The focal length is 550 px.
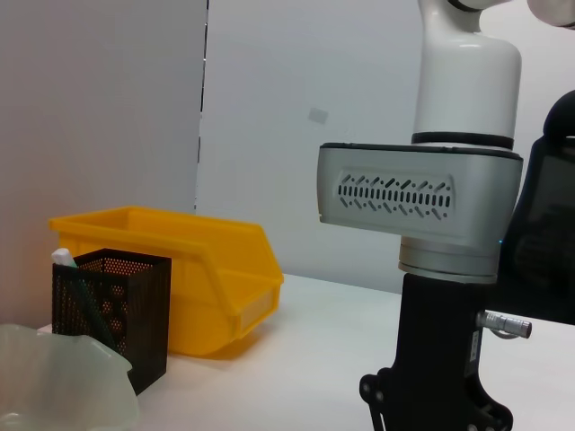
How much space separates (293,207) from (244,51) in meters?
0.264

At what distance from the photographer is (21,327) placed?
440 millimetres

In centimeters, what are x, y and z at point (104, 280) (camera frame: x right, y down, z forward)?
(-13.9, 5.0, 43.4)

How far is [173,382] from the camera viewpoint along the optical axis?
1.613ft

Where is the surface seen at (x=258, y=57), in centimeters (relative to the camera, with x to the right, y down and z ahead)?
(-3.6, -25.6, 87.9)

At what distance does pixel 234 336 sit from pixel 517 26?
227.7 cm

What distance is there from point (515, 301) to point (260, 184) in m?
1.313

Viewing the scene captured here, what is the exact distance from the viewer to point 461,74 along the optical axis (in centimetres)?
30.3

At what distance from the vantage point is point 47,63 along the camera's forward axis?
0.601 m

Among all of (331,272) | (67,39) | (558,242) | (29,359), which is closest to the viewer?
(29,359)

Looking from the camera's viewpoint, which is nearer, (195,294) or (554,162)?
(195,294)

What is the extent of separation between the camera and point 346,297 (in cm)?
78.7

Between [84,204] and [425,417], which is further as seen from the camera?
[84,204]

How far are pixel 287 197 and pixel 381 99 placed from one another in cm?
21.5

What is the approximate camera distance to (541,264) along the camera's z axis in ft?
6.845

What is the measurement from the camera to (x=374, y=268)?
88.3cm

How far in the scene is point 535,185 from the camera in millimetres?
2197
